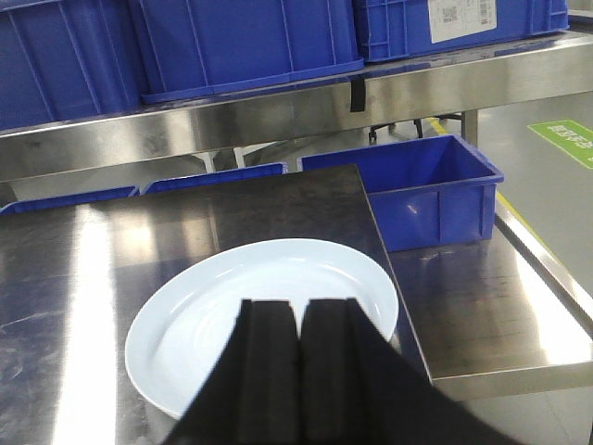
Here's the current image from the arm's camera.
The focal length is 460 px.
1. what is distance of pixel x=255, y=281 to the camera
Answer in meters.
Somewhere near 0.381 m.
2. Is pixel x=219, y=387 nearer the camera than pixel x=365, y=236, or is it the reverse?
Going with pixel x=219, y=387.
3. whether pixel x=428, y=397 is farther from the viewer than pixel x=193, y=385
No.
4. distance from camera to pixel x=447, y=257? Answer in meters.
I'd estimate 1.152 m.
5. What is the distance between the camera and pixel x=454, y=380? Answer in meters.
It's 0.774 m away.
6. distance from pixel x=454, y=380 to pixel x=365, y=236? Answer in meters.
roughly 0.480 m
